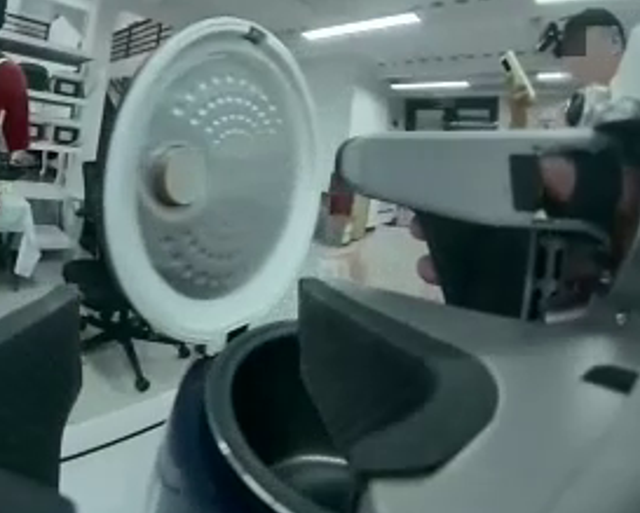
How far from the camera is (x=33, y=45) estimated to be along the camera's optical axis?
5.870 feet

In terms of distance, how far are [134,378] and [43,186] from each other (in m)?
2.021

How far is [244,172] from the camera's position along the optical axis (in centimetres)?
30.3

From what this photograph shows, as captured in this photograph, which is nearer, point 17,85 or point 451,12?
point 17,85

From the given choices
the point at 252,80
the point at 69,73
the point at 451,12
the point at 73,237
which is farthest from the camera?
the point at 451,12

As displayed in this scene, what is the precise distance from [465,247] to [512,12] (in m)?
4.292

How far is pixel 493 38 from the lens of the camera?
412.9cm

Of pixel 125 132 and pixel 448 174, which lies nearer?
pixel 448 174

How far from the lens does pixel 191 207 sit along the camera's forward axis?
25.3 centimetres

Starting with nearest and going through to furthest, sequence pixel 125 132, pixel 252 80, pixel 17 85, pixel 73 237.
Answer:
pixel 125 132 → pixel 252 80 → pixel 17 85 → pixel 73 237

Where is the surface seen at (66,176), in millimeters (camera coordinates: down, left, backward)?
(-591, 2270, -2635)

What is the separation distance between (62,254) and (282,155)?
10.400 feet

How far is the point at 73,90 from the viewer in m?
2.263

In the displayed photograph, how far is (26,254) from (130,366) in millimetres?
999

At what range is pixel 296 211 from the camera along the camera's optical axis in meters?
0.393

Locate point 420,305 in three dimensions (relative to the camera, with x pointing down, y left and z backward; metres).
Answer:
(0.011, -0.022, -0.083)

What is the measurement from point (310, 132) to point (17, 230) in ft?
7.469

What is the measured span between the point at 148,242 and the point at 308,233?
0.674 feet

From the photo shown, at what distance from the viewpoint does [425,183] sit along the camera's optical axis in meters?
0.136

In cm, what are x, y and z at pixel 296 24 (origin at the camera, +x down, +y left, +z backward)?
(-289.5, 13.6, -391.1)

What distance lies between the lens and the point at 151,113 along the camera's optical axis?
0.627 ft

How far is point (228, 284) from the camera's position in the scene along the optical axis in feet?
1.037
